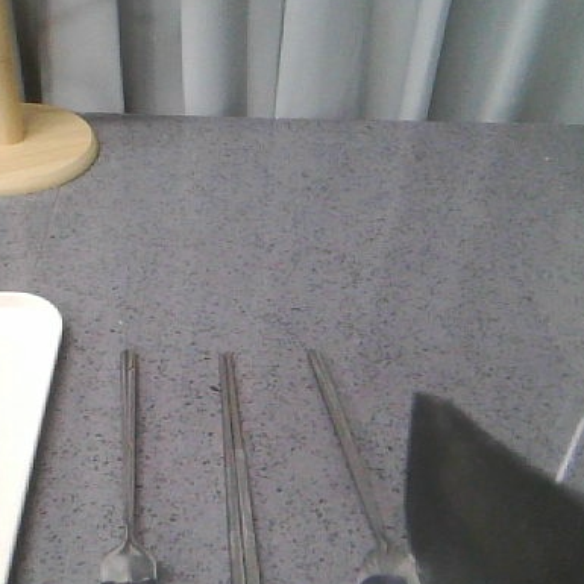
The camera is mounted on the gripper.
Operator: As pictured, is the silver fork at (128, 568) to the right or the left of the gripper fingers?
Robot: left
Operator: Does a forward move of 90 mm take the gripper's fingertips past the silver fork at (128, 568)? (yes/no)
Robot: no
